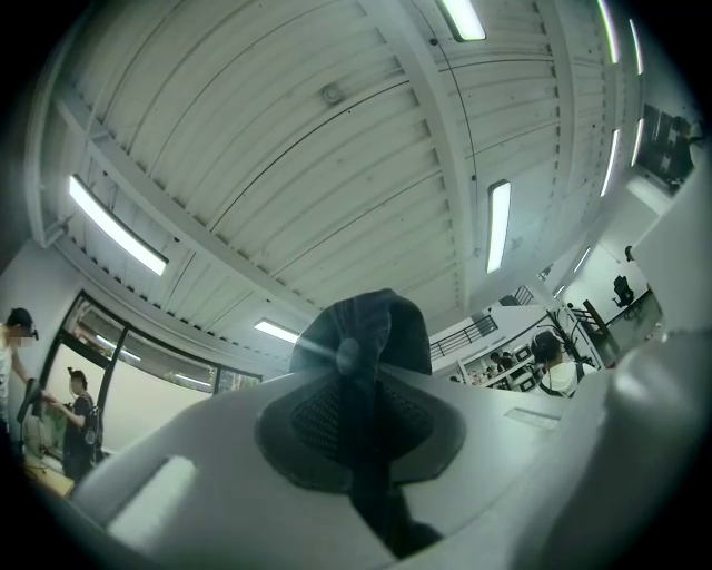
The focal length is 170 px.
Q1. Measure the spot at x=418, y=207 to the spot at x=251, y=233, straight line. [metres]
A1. 1.439 metres

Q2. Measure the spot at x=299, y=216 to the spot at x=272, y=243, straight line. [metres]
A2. 0.351 metres

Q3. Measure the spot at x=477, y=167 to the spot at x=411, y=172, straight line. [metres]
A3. 0.675 metres

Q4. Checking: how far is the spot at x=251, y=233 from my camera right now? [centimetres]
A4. 122.1 centimetres

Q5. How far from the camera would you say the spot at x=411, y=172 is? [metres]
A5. 1.118 metres

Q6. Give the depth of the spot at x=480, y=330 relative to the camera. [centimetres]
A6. 607.1 centimetres

